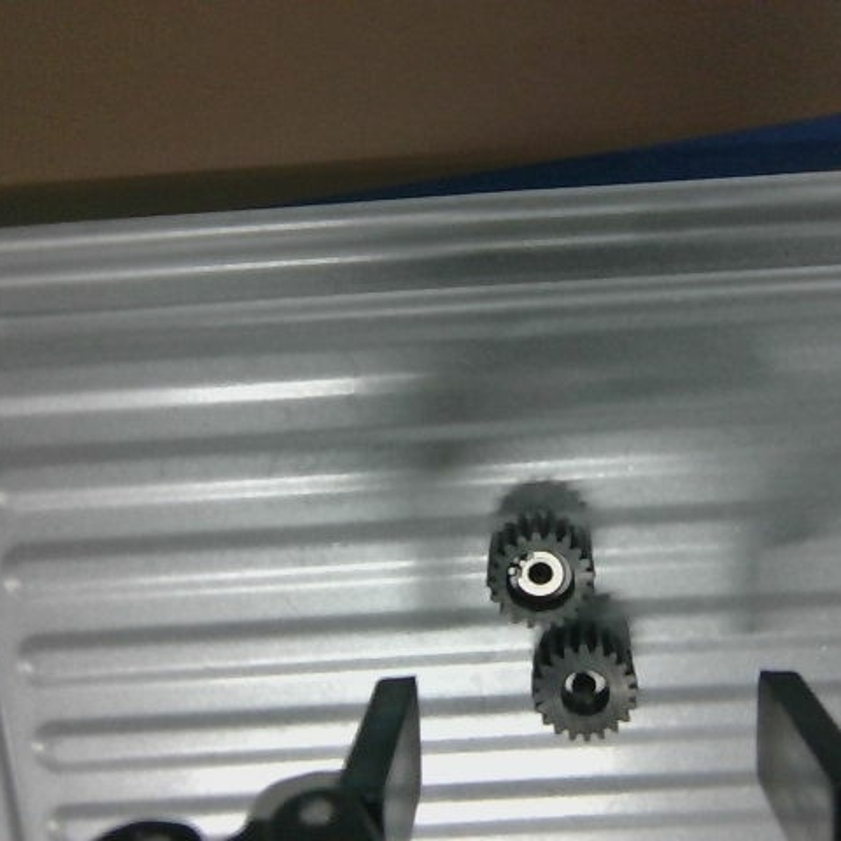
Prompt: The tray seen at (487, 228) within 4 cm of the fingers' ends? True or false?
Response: false

